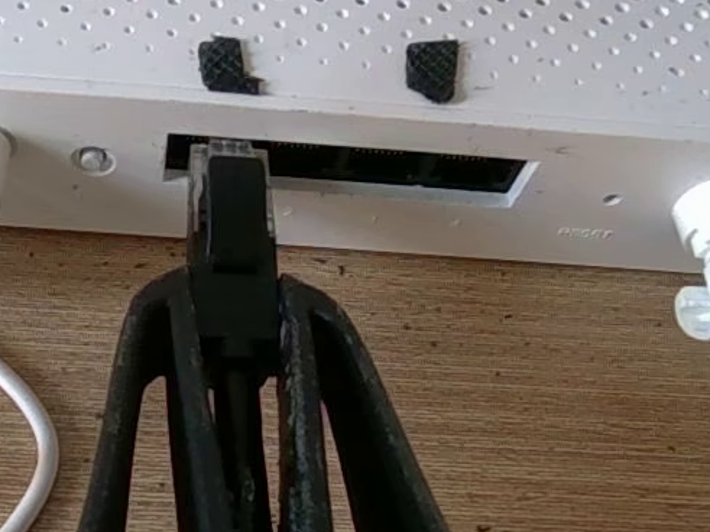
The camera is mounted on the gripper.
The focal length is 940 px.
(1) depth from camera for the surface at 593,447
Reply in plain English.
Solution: About 15.4 cm from the camera.
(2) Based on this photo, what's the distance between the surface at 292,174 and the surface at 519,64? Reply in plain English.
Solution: ~3.7 cm
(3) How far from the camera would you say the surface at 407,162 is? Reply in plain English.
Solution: Estimated at 15.4 cm.
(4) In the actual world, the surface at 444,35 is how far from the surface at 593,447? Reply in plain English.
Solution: 6.7 cm or so.
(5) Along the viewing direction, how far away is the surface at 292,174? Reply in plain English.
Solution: Estimated at 15.1 cm.
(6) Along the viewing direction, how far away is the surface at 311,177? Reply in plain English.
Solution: Somewhere near 15.1 cm.
